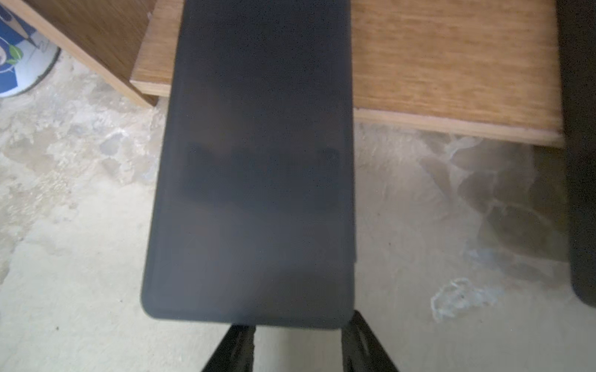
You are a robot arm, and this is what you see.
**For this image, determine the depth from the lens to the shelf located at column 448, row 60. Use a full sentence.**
The distance between the camera and the shelf located at column 448, row 60 comes out to 4.6 inches.

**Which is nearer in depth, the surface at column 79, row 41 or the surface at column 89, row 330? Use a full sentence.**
Looking at the surface at column 79, row 41 and the surface at column 89, row 330, the camera sits closer to the surface at column 79, row 41.

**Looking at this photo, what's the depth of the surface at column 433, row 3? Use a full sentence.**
The surface at column 433, row 3 appears at a camera distance of 4.9 inches.

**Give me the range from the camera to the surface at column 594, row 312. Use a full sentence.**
Measured from the camera, the surface at column 594, row 312 is 4.2 inches away.

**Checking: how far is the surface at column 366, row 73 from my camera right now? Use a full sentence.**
The z-distance from the camera to the surface at column 366, row 73 is 4.7 inches.

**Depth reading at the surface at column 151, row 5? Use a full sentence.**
The distance between the lens and the surface at column 151, row 5 is 5.5 inches.

